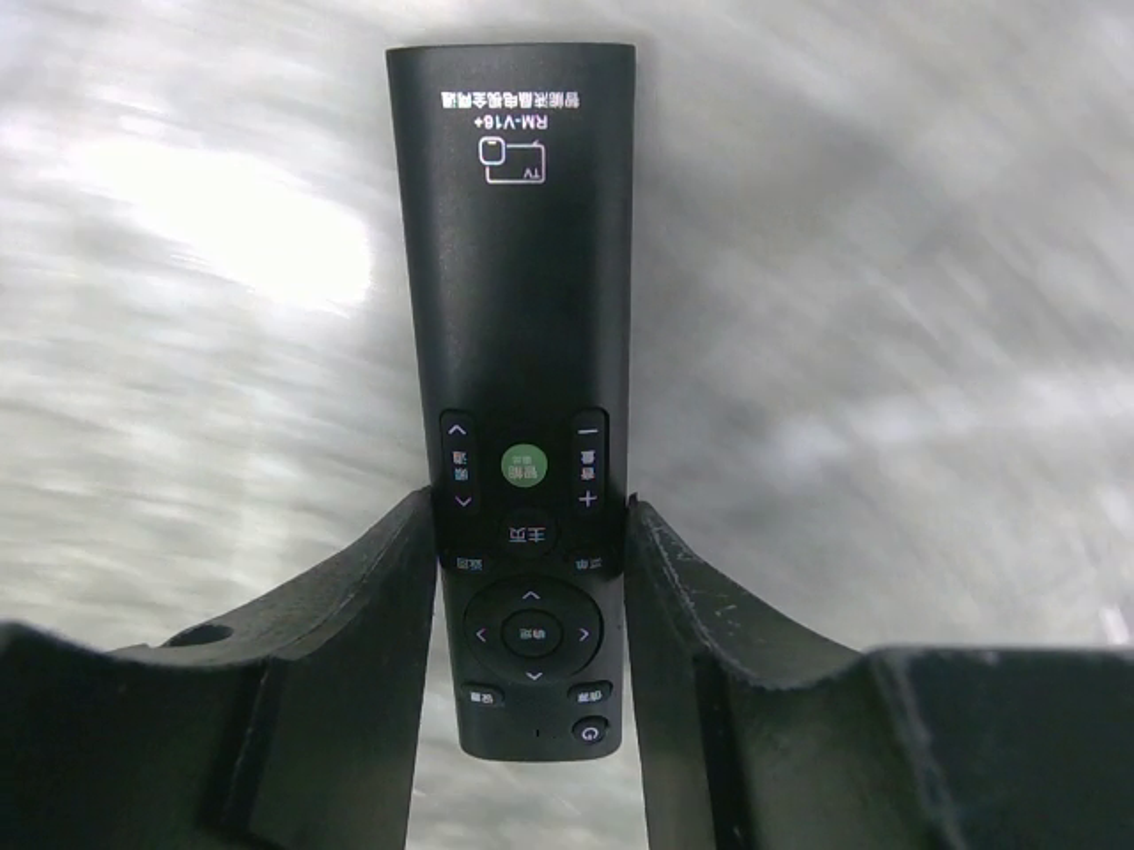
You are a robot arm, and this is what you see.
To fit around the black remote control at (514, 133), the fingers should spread 0.04 m.
